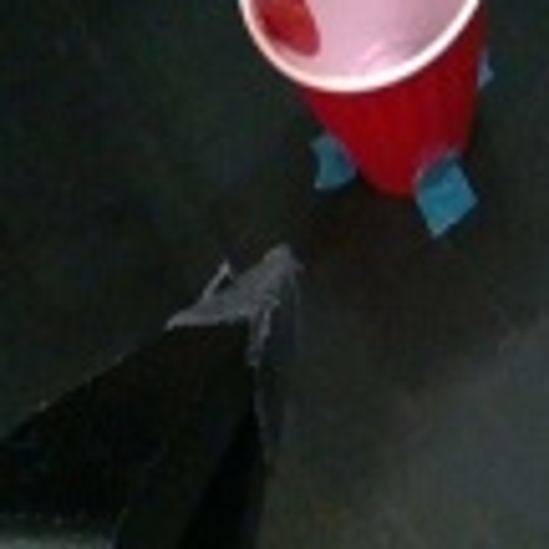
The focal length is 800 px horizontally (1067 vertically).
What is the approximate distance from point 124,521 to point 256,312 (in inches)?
1.78

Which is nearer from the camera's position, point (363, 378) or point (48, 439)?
point (48, 439)

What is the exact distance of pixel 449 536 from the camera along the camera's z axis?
318 mm

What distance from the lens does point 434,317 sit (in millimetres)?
347

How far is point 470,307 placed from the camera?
34.4 centimetres

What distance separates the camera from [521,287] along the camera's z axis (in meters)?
0.340

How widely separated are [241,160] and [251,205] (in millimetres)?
21

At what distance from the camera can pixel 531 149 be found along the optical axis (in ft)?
1.177

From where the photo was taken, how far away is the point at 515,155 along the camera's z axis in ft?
1.181

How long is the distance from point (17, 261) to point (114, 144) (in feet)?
0.206

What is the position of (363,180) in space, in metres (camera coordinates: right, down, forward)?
(0.042, -0.034, 0.378)

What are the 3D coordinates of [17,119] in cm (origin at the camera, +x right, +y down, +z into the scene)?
(-13.5, -6.3, 45.0)

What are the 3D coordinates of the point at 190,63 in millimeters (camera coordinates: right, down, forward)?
(-43, -84, 429)

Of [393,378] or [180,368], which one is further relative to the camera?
[393,378]

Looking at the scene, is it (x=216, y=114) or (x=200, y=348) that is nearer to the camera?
(x=200, y=348)

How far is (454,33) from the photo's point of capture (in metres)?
0.265

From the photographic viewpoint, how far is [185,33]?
17.22 inches

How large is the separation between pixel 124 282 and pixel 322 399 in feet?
0.358

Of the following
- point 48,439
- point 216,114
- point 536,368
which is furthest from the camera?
point 216,114

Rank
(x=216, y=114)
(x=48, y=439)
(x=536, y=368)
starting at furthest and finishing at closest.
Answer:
1. (x=216, y=114)
2. (x=536, y=368)
3. (x=48, y=439)

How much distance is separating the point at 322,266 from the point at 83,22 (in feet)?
0.614

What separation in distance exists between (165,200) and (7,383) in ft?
0.309

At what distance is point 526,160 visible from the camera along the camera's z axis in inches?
14.09
